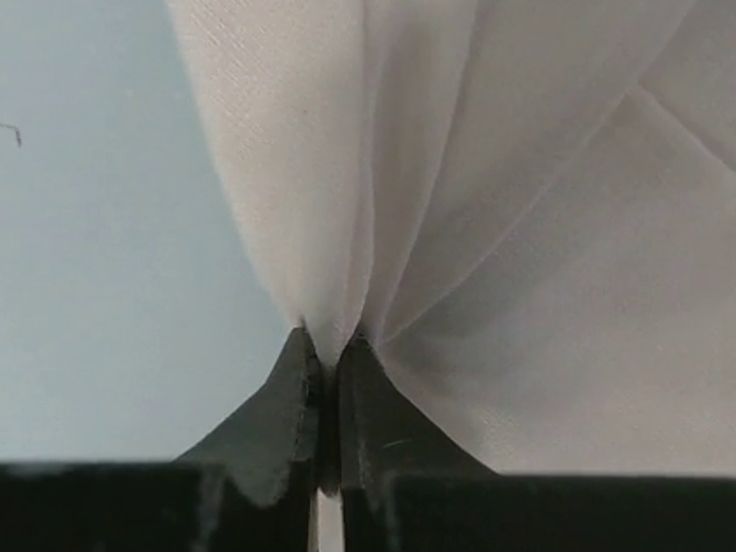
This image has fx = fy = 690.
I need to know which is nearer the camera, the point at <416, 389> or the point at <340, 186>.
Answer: the point at <340, 186>
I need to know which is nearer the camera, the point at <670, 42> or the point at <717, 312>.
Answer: the point at <670, 42>
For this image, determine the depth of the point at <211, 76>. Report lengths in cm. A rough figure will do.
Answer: 13 cm
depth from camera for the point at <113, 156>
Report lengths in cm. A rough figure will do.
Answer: 14 cm
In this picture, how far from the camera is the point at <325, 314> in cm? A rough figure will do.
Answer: 13 cm
